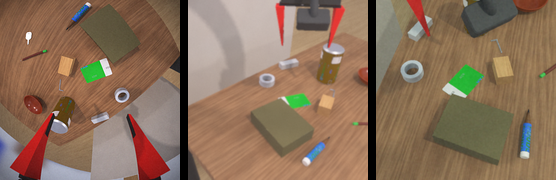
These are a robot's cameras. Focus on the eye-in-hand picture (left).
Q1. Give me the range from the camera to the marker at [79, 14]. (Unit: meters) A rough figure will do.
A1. around 0.18 m

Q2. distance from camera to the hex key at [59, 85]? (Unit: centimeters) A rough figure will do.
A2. around 30 cm

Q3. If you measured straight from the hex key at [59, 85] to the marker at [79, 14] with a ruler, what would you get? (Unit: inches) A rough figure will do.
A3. around 9 in

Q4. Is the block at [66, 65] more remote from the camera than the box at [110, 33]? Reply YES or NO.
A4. YES

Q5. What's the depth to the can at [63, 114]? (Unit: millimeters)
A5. around 239 mm

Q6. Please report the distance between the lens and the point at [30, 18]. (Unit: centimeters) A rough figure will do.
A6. around 19 cm

